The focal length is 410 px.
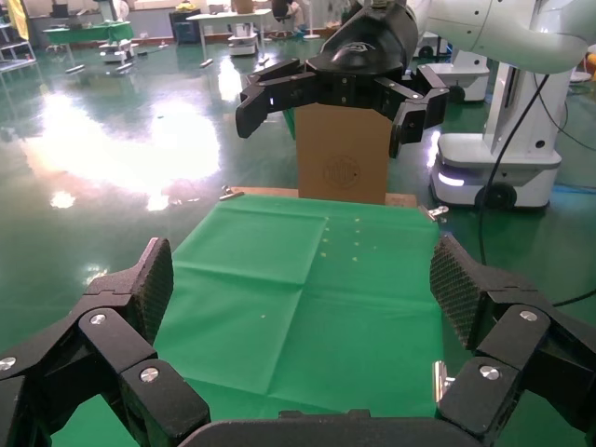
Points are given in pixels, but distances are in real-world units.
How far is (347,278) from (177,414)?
79.7 centimetres

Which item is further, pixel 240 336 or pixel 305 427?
pixel 240 336

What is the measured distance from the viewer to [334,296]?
0.812m

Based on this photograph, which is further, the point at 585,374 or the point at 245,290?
the point at 245,290

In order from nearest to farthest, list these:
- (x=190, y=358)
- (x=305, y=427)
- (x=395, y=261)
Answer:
1. (x=305, y=427)
2. (x=190, y=358)
3. (x=395, y=261)

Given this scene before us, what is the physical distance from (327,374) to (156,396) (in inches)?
24.17

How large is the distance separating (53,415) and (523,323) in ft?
0.393

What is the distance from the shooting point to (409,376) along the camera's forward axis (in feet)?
2.182

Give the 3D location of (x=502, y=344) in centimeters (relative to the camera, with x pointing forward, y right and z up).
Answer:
(9.7, 4.8, -2.8)

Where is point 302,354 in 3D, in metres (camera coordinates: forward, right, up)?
(0.684, 0.006, -0.221)

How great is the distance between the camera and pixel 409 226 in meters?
1.054

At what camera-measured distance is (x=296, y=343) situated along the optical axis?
70.3 cm

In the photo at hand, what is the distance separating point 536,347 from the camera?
0.097 metres

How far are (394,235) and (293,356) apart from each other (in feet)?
1.504

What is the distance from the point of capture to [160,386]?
0.083 m

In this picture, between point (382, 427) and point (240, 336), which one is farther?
point (240, 336)

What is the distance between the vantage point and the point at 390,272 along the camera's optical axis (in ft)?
2.925

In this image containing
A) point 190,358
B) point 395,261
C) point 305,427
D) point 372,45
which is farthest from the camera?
point 395,261

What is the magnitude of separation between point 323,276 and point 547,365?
2.497 ft

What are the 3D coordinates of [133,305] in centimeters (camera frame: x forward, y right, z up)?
(11.6, -4.8, -2.4)

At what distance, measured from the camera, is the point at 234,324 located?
2.378 ft

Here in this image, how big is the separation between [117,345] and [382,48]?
31.3 centimetres

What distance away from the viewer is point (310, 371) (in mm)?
657
